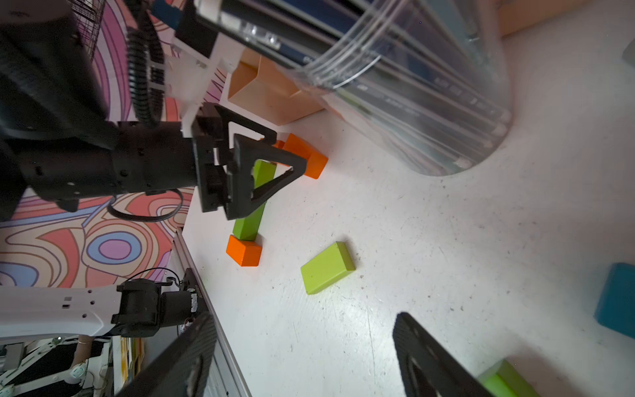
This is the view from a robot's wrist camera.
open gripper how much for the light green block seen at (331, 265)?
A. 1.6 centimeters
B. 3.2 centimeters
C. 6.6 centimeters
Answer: B
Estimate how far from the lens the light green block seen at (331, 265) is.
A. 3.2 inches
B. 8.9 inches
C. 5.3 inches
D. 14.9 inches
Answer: B
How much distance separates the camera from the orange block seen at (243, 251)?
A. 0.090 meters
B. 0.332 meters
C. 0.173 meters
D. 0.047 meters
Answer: B
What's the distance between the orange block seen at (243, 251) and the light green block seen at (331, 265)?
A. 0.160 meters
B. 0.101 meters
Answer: A
